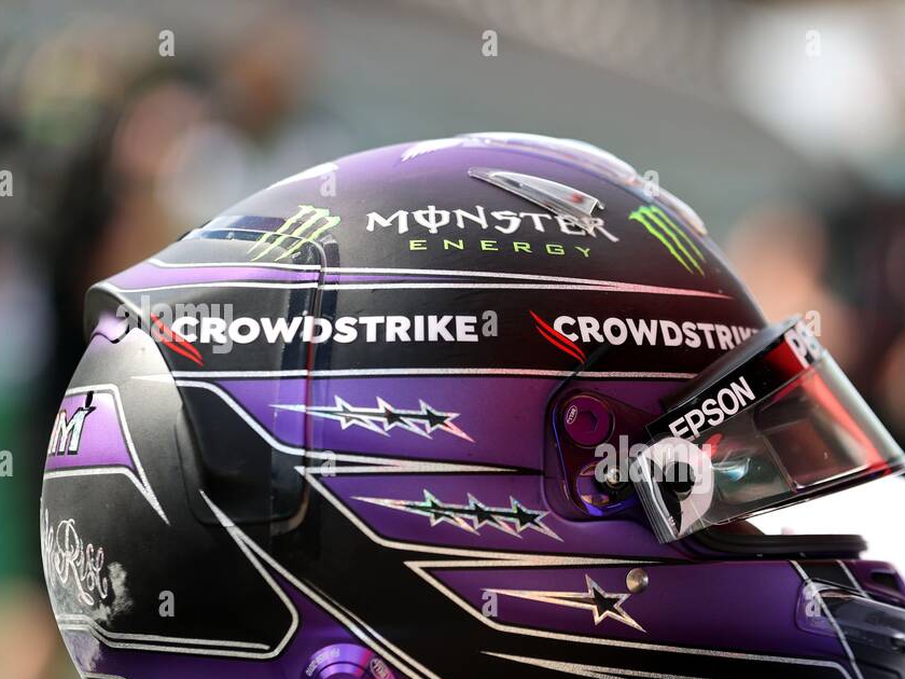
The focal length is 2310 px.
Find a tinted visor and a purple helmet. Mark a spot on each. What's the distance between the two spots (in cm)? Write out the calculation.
Tinted visor: pixel (759, 438), depth ≈ 88.0 cm
Purple helmet: pixel (469, 507), depth ≈ 85.2 cm
Difference across the image ≈ 11.1 cm
Depth difference = 88.0 - 85.2 = 2.8 cm
Straight-line distance = sqrt(difference across the image^2 + depth difference^2) = sqrt(11.1^2 + 2.8^2) = 11.4 cm
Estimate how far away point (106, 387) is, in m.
0.895
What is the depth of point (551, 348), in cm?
86.8
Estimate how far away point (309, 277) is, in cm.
86.9
